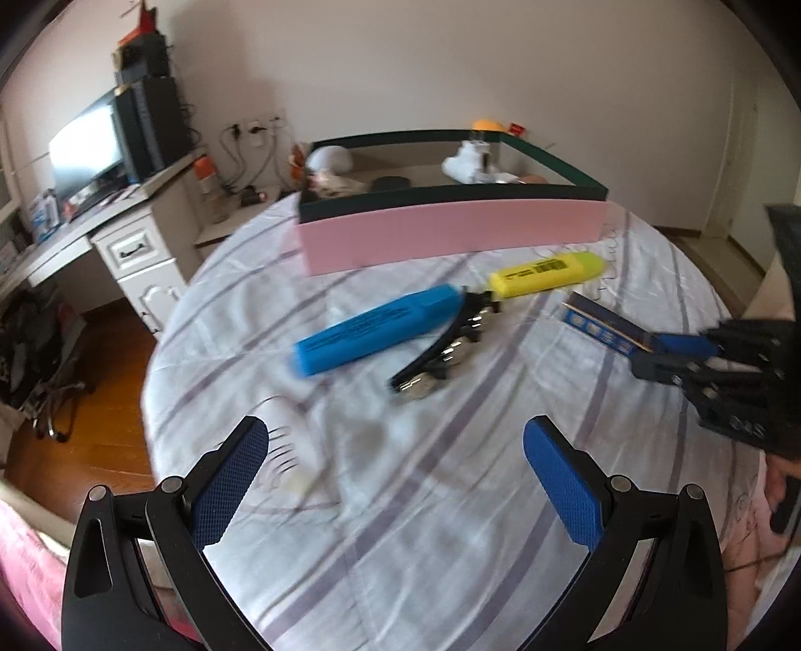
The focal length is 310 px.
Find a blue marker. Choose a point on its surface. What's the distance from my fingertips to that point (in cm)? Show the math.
Where the fingertips would meet: pixel (392, 409), depth ≈ 13.1 cm
Blue marker: pixel (413, 315), depth ≈ 17.5 cm
Forward = object depth - fingertip depth = 17.5 - 13.1 = 4.4 cm
Right of the fingertips ≈ 1.2 cm
Down from the fingertips ≈ -4.3 cm
Distance = √(forward² + right² + down²) = √(4.4² + 1.2² + (-4.3)²) = 6.3 cm
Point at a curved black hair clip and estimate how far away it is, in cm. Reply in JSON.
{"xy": [449, 351], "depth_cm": 16.2}
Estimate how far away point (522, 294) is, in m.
0.203
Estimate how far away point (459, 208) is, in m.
0.214
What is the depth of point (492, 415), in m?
0.142
